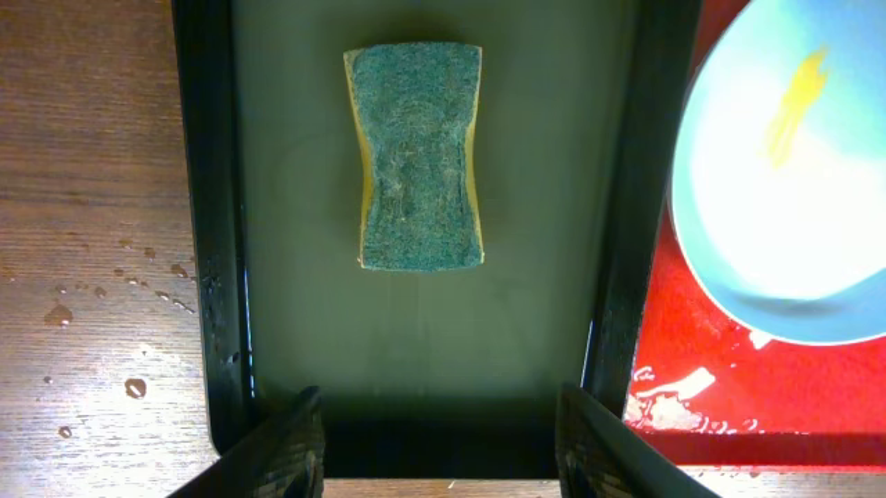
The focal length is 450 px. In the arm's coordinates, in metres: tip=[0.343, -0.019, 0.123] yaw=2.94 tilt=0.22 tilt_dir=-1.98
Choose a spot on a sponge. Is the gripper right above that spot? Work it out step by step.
Sponge: pixel (413, 80)
Where the gripper would land: (430, 270)
Offset right in the image ≈ -0.008 m
Offset up in the image ≈ 0.078 m
Image right, in the arm's axes = (cos(yaw), sin(yaw)) = (cos(2.94), sin(2.94)) = (-0.980, 0.200)
Image up, in the arm's axes = (-sin(yaw), cos(yaw)) = (-0.200, -0.980)
Move = offset right × image right + offset up × image up = -0.008 × (-0.980, 0.200) + 0.078 × (-0.200, -0.980) = (-0.008, -0.078) m
Goal = tip + move = (0.343, -0.019) + (-0.008, -0.078) = (0.335, -0.097) m
Distance to move = √((-0.008)² + (-0.078)²) = 0.078 m
Lined up (within 0.02 m)? 0.078 ≥ 0.02, so no
